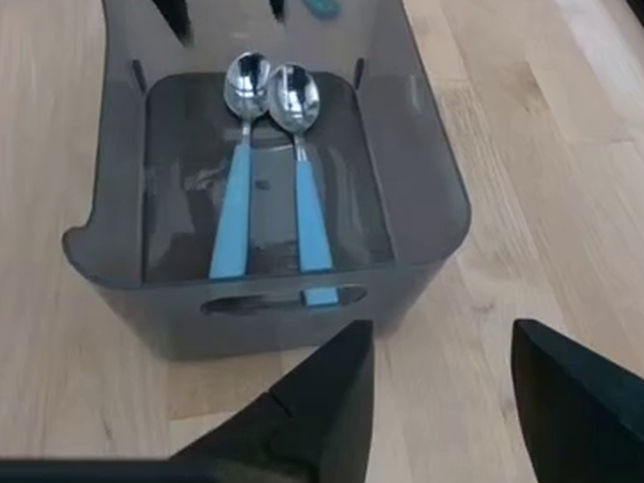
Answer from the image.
What is the lateral distance, with direction, from the gripper tips to the smoky grey plastic bin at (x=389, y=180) (centimeters)?
Answer: Left: 1.0 cm.
What forward advance puts the fingertips level with the smoky grey plastic bin (centimeters)?
Answer: 19.4 cm.
does the gripper need to shift left to line up with the blue handle at (x=309, y=213)
Return a boolean.
Answer: True
In gripper-forward terms, how far away is the blue handle at (x=309, y=213) from the tips (centimeters)?
Answer: 17.9 cm.
